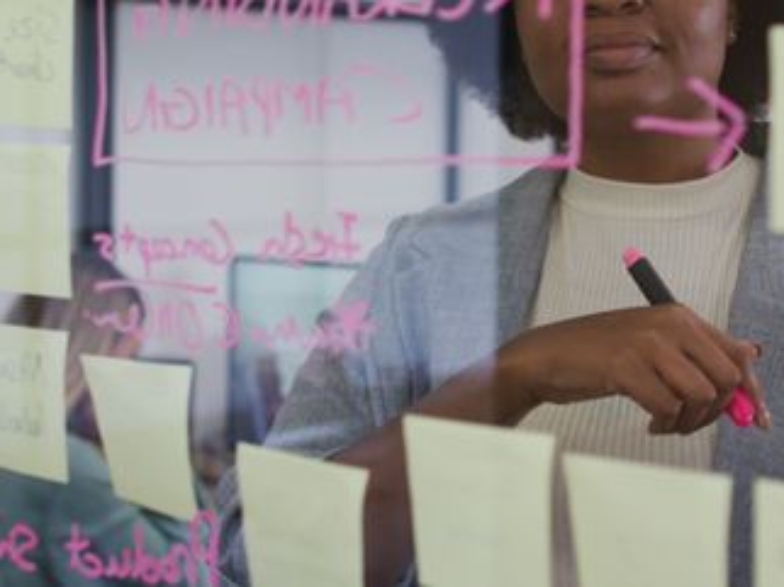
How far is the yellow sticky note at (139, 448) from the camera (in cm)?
108.6
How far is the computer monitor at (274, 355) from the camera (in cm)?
101.3
